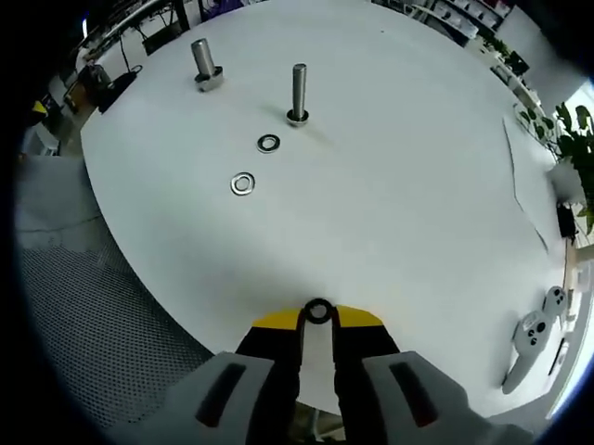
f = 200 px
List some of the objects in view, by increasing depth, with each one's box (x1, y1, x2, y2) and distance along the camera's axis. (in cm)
1. metal washer: [230, 172, 255, 196], 14.4 cm
2. silver metal bolt: [287, 63, 309, 127], 15.0 cm

